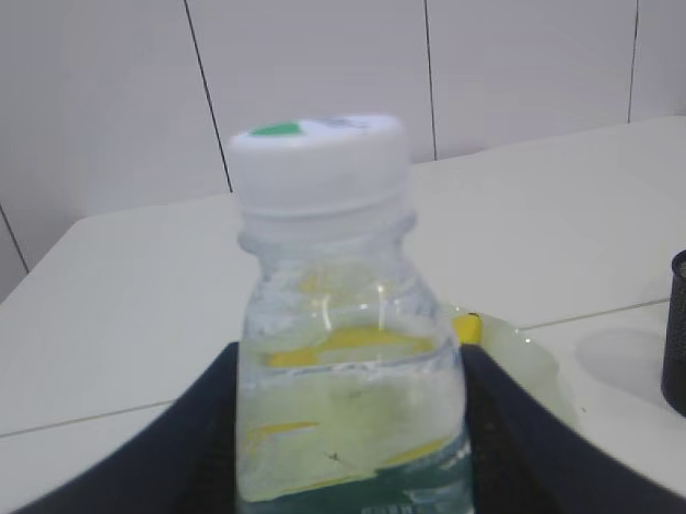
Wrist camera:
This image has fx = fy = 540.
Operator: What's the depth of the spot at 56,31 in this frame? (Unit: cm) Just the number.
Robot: 85.7
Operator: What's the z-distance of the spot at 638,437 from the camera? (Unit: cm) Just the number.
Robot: 37.2
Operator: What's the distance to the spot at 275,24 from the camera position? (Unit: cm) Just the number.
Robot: 90.0
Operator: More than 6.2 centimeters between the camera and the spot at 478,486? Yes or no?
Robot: yes
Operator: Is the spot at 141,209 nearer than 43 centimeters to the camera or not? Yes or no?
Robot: no
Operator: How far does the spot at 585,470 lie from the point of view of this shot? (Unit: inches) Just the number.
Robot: 2.8
